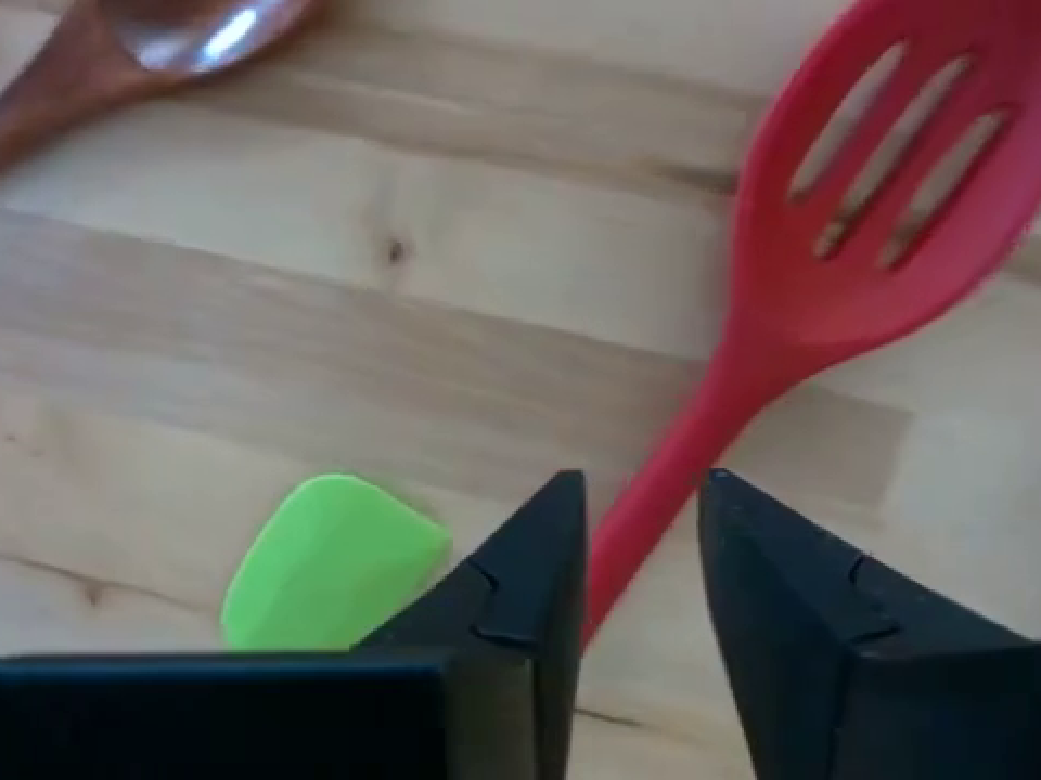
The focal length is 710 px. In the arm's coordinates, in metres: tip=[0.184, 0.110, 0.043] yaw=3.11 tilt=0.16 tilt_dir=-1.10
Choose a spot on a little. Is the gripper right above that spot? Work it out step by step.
Little: at (627, 542)
Going straight down, the gripper lands at: (652, 412)
Offset right in the image ≈ -0.006 m
Offset up in the image ≈ -0.031 m
Image right, in the arm's axes = (cos(yaw), sin(yaw)) = (cos(3.11), sin(3.11)) = (-1.000, 0.032)
Image up, in the arm's axes = (-sin(yaw), cos(yaw)) = (-0.032, -1.000)
Move = offset right × image right + offset up × image up = -0.006 × (-1.000, 0.032) + (-0.031) × (-0.032, -1.000) = (0.007, 0.031) m
Target = tip + move = (0.184, 0.110) + (0.007, 0.031) = (0.191, 0.141) m
Length of the move = √(0.007² + 0.031²) = 0.032 m
Lined up (within 0.02 m)? 0.032 ≥ 0.02, so no
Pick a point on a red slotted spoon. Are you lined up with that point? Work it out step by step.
Red slotted spoon: at (918, 150)
Going straight down, the gripper lands at: (652, 412)
Offset right in the image ≈ 0.055 m
Offset up in the image ≈ 0.059 m
Image right, in the arm's axes = (cos(yaw), sin(yaw)) = (cos(3.11), sin(3.11)) = (-1.000, 0.032)
Image up, in the arm's axes = (-sin(yaw), cos(yaw)) = (-0.032, -1.000)
Move = offset right × image right + offset up × image up = 0.055 × (-1.000, 0.032) + 0.059 × (-0.032, -1.000) = (-0.057, -0.057) m
Target = tip + move = (0.184, 0.110) + (-0.057, -0.057) = (0.127, 0.053) m
Length of the move = √((-0.057)² + (-0.057)²) = 0.081 m
Lined up (within 0.02 m)? 0.081 ≥ 0.02, so no
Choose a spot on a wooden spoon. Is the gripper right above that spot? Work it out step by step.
Wooden spoon: at (116, 53)
Going straight down, the gripper lands at: (652, 412)
Offset right in the image ≈ -0.119 m
Offset up in the image ≈ 0.080 m
Image right, in the arm's axes = (cos(yaw), sin(yaw)) = (cos(3.11), sin(3.11)) = (-1.000, 0.032)
Image up, in the arm's axes = (-sin(yaw), cos(yaw)) = (-0.032, -1.000)
Move = offset right × image right + offset up × image up = -0.119 × (-1.000, 0.032) + 0.080 × (-0.032, -1.000) = (0.116, -0.084) m
Target = tip + move = (0.184, 0.110) + (0.116, -0.084) = (0.300, 0.026) m
Length of the move = √(0.116² + (-0.084)²) = 0.143 m
Lined up (within 0.02 m)? 0.143 ≥ 0.02, so no
